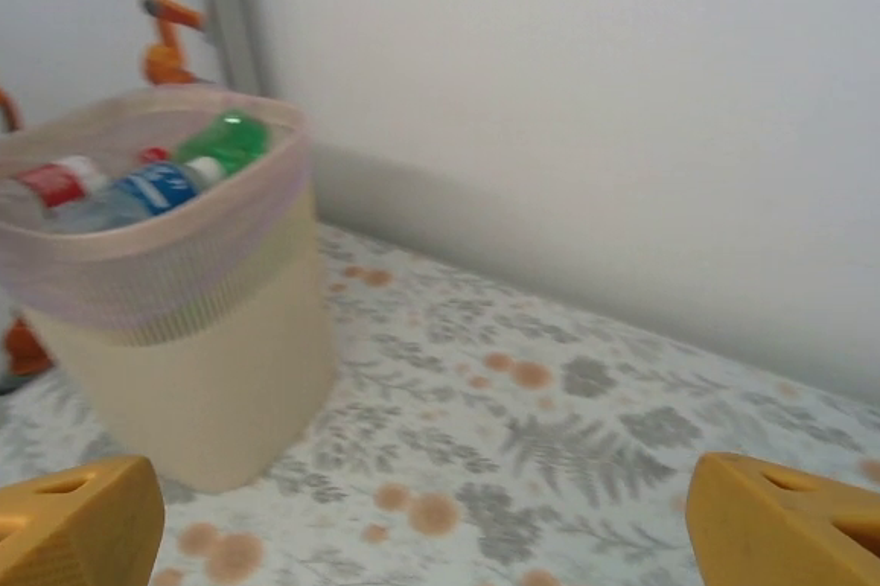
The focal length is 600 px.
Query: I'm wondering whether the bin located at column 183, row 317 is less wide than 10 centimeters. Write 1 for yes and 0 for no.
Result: 0
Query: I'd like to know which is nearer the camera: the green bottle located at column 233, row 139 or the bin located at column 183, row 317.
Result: bin
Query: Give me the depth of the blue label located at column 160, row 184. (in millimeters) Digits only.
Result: 465
